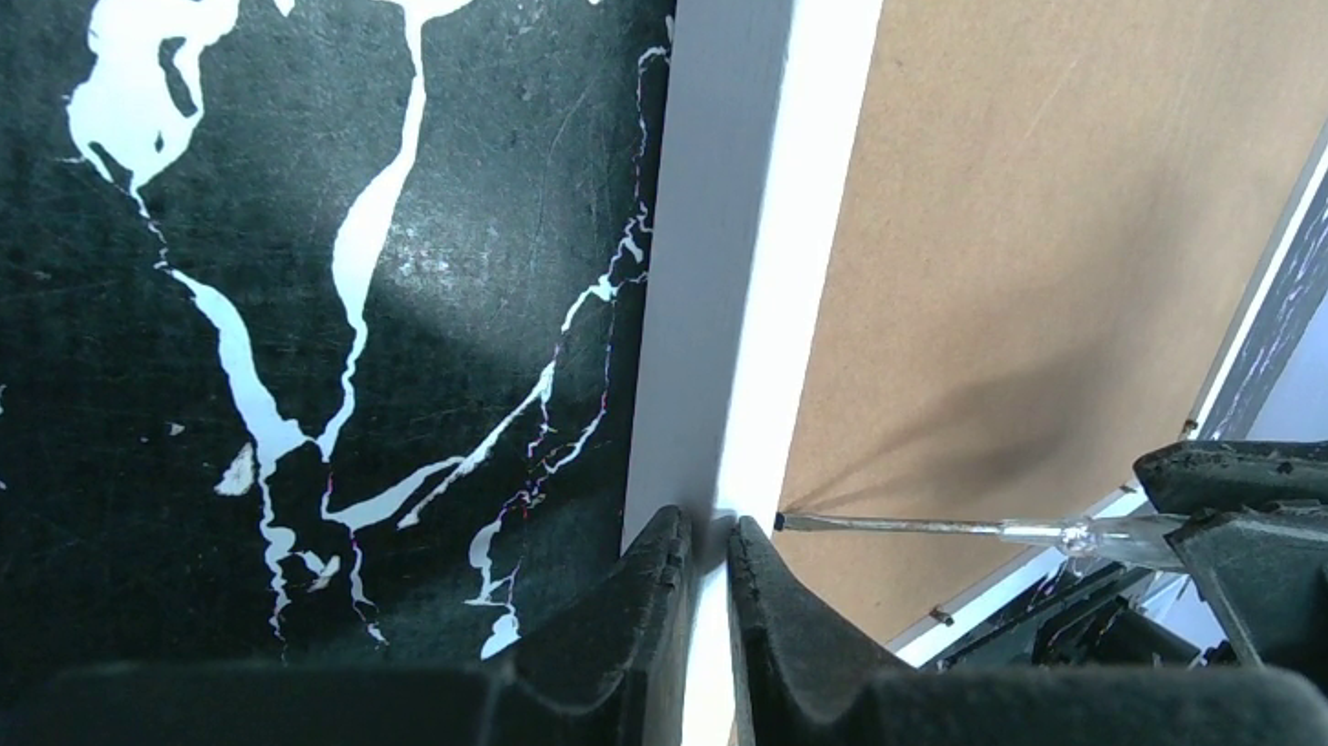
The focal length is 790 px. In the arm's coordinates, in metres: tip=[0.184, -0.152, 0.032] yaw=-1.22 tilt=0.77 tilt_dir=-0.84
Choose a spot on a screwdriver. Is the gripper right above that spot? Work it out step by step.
Screwdriver: pixel (1127, 538)
Where the gripper would land: (705, 520)
Error right in the image ~ 0.090 m
Error up in the image ~ -0.028 m
Image right, in the arm's axes = (cos(yaw), sin(yaw)) = (cos(-1.22), sin(-1.22)) = (0.344, -0.939)
Image up, in the arm's axes = (-sin(yaw), cos(yaw)) = (0.939, 0.344)
Move = error right * image right + error up * image up = 0.090 * (0.344, -0.939) + (-0.028) * (0.939, 0.344) = (0.005, -0.094) m
Target = tip + move = (0.184, -0.152) + (0.005, -0.094) = (0.189, -0.246) m
Distance to move = sqrt(0.005**2 + (-0.094)**2) = 0.094 m
Lined up (within 0.02 m)? 0.094 >= 0.02, so no
